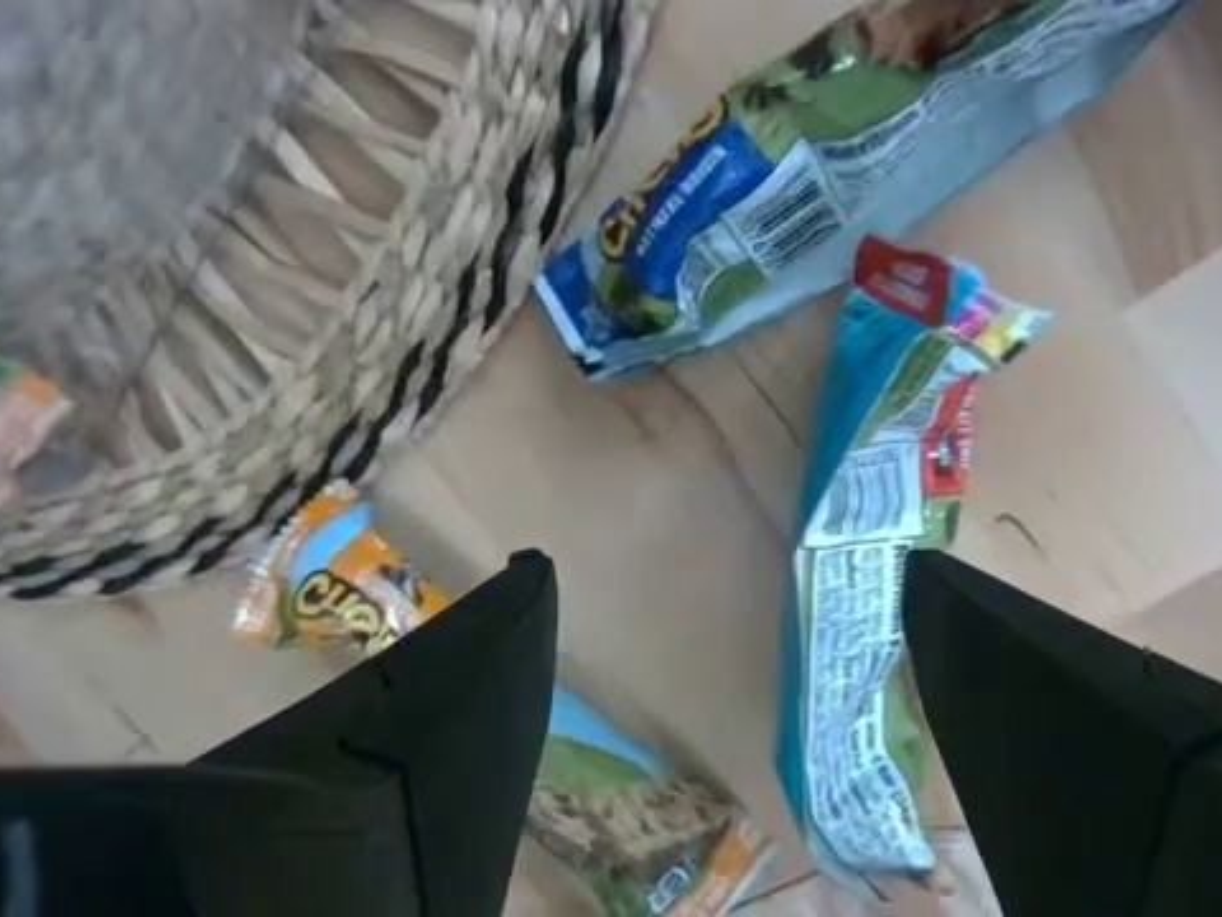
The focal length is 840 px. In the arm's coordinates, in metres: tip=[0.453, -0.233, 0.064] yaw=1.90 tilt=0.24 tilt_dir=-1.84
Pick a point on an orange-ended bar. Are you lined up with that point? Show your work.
Orange-ended bar: pixel (347, 592)
Where the gripper would land: (785, 471)
Error right in the picture ~ -0.089 m
Error up in the picture ~ -0.025 m
Picture right, in the arm's axes = (cos(yaw), sin(yaw)) = (cos(1.90), sin(1.90)) = (-0.323, 0.946)
Picture up, in the arm's axes = (-sin(yaw), cos(yaw)) = (-0.946, -0.323)
Move = error right * picture right + error up * picture up = -0.089 * (-0.323, 0.946) + (-0.025) * (-0.946, -0.323) = (0.052, -0.076) m
Goal = tip + move = (0.453, -0.233) + (0.052, -0.076) = (0.505, -0.309) m
Length of the move = sqrt(0.052**2 + (-0.076)**2) = 0.092 m
Lined up (within 0.02 m)? 0.092 >= 0.02, so no
